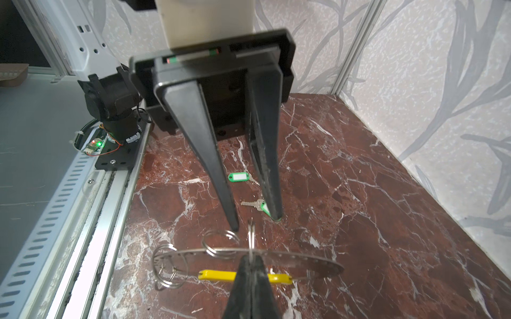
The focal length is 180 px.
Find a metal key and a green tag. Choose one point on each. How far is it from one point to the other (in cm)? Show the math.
Metal key: at (256, 204), depth ≈ 37.6 cm
Green tag: at (242, 176), depth ≈ 41.5 cm
Gap across the image ≈ 5.9 cm
Depth gap = 41.5 - 37.6 = 3.9 cm
Distance = sqrt(gap across the image^2 + depth gap^2) = sqrt(5.9^2 + 3.9^2) = 7.1 cm
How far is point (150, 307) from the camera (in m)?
0.249
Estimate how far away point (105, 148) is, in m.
0.404
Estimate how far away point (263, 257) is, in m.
0.129
